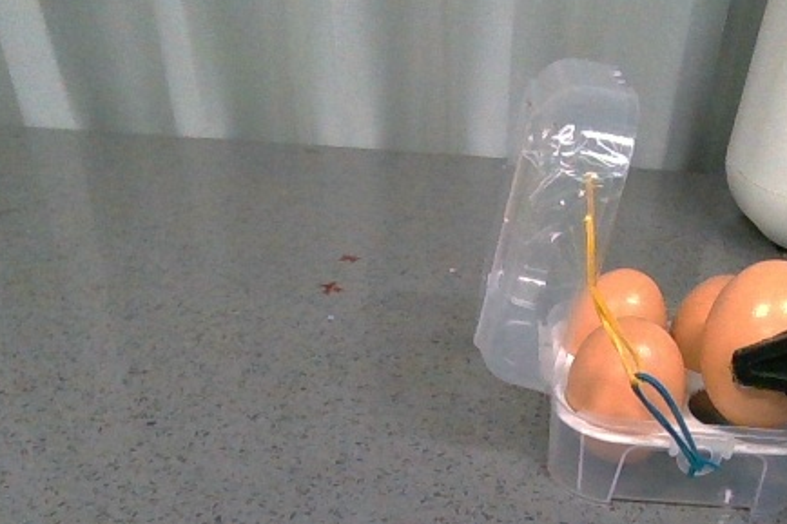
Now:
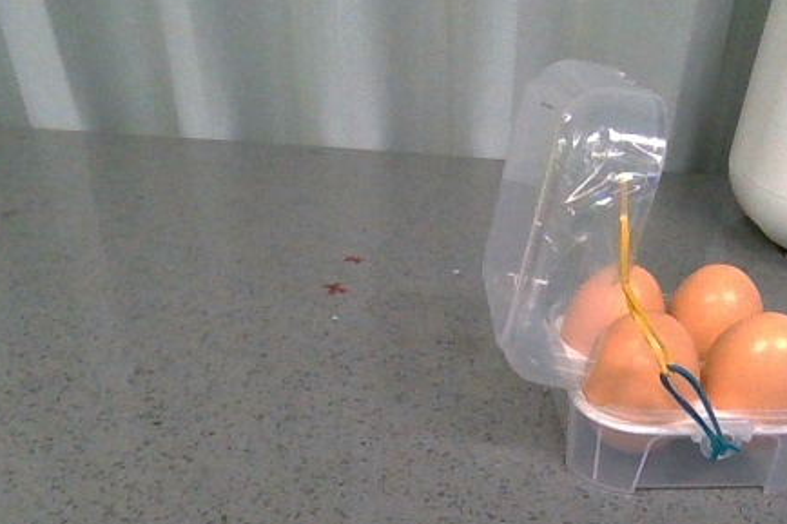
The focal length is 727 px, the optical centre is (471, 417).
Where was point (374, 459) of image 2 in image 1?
[369, 459]
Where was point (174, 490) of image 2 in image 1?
[168, 491]
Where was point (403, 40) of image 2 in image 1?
[399, 39]
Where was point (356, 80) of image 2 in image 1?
[352, 79]
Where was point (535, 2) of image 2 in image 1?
[532, 1]
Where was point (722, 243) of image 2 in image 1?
[719, 242]
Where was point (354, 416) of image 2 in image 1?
[350, 416]
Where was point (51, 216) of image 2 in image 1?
[45, 215]
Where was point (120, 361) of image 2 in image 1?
[114, 361]
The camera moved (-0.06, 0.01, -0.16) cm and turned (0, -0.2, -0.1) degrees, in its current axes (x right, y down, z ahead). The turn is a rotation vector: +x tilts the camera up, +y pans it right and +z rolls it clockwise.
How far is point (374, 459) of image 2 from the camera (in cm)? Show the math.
Same point in image 1: (369, 459)
Lens distortion: small
Without the rotation = (369, 459) rotated by (0, 0.2, 0.1) degrees = (372, 459)
Parallax in x = 372 - 374 = -2 px, too small to triangulate
Depth ≈ 28.3 cm
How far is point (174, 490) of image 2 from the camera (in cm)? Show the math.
Same point in image 1: (168, 491)
Lens distortion: small
Without the rotation = (168, 491) rotated by (0, 0.2, 0.1) degrees = (171, 490)
Parallax in x = 171 - 174 = -3 px, too small to triangulate
Depth ≈ 26.1 cm
